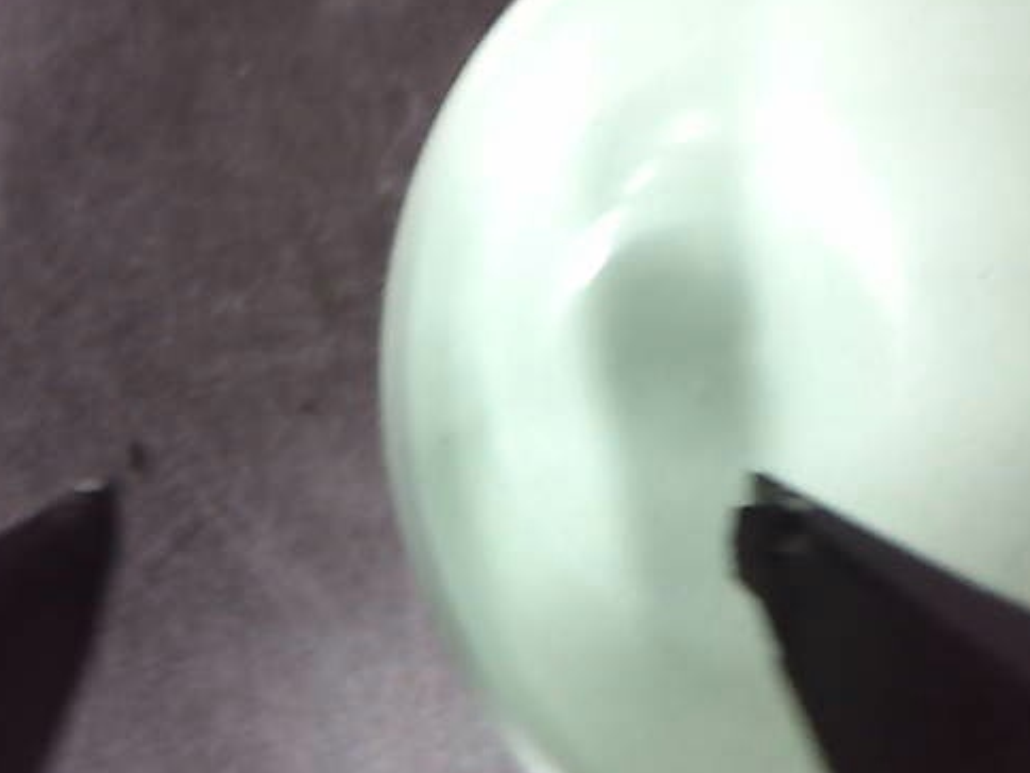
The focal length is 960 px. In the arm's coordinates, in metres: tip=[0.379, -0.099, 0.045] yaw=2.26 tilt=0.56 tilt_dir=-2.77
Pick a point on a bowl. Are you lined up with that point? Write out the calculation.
Bowl: at (756, 273)
Spot straight below the gripper: (429, 509)
Gap right in the image ~ 0.070 m
Gap up in the image ~ 0.043 m
Image right, in the arm's axes = (cos(yaw), sin(yaw)) = (cos(2.26), sin(2.26)) = (-0.636, 0.772)
Image up, in the arm's axes = (-sin(yaw), cos(yaw)) = (-0.772, -0.636)
Move = gap right * image right + gap up * image up = 0.070 * (-0.636, 0.772) + 0.043 * (-0.772, -0.636) = (-0.078, 0.027) m
Target = tip + move = (0.379, -0.099) + (-0.078, 0.027) = (0.301, -0.072) m
Distance to move = sqrt((-0.078)**2 + 0.027**2) = 0.083 m
Lined up (within 0.02 m)? 0.083 >= 0.02, so no
